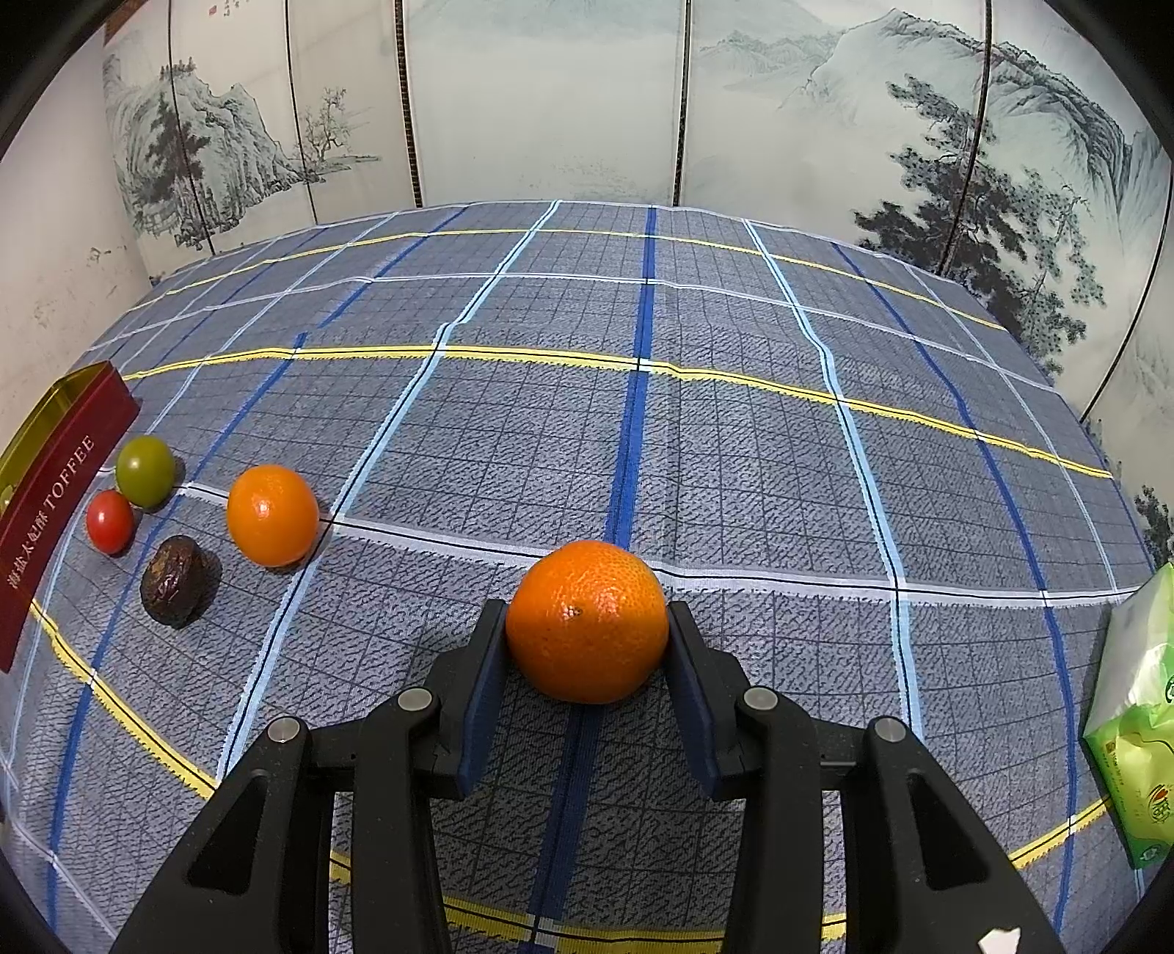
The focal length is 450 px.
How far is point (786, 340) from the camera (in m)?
0.231
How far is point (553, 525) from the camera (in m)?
0.149
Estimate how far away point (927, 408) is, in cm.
19.9
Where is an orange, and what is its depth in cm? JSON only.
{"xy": [585, 617], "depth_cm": 9.6}
